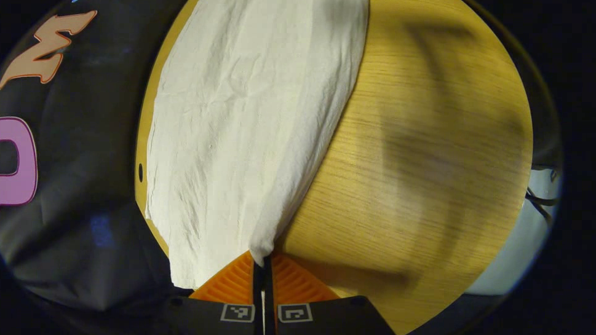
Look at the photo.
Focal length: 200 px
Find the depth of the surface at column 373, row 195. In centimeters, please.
Its depth is about 9.8 cm.
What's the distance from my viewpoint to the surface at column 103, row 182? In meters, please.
The depth is 0.353 m.
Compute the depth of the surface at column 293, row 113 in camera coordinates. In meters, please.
It's roughly 0.119 m from the lens.
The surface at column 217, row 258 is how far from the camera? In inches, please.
Maybe 6.5 in.
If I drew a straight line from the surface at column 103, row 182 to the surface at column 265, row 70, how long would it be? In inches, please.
23.2 in
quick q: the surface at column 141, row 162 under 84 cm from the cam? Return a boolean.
true
